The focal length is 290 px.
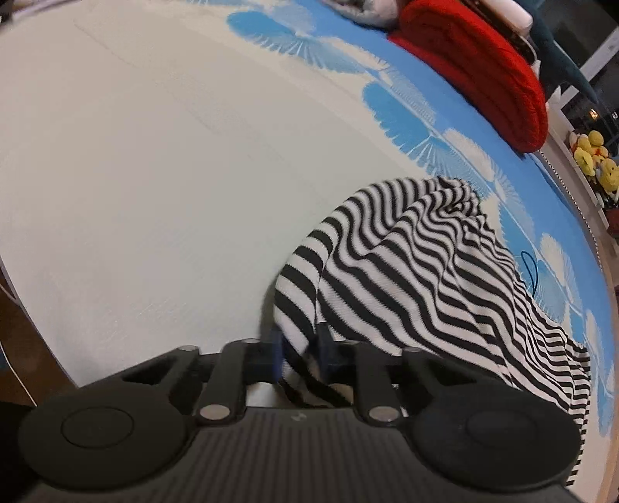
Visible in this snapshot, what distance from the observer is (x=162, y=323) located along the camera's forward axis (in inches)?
6.17

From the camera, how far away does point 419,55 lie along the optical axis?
65.3 cm

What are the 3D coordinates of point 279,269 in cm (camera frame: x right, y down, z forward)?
(-1.6, 0.7, 20.3)

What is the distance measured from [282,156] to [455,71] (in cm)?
75.5

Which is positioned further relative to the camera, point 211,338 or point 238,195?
point 238,195

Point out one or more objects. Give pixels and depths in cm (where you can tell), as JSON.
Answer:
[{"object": "black-and-white striped garment", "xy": [418, 279]}, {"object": "bed sheet", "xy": [155, 186], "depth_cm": 19.5}]

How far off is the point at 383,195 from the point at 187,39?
36.8cm

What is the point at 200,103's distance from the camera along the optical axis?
25.2cm

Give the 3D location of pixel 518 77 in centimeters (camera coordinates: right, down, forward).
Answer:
(60.0, -50.2, 50.9)

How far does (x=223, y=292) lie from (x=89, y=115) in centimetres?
22.5

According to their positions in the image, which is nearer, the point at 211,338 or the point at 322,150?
the point at 211,338

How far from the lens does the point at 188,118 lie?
0.775ft

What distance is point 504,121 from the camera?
2.101 ft

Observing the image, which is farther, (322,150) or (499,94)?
(499,94)

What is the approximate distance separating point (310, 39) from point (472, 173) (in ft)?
1.26

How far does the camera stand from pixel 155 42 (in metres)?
0.28

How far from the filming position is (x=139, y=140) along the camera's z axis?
20.7cm

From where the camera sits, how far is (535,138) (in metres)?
0.61
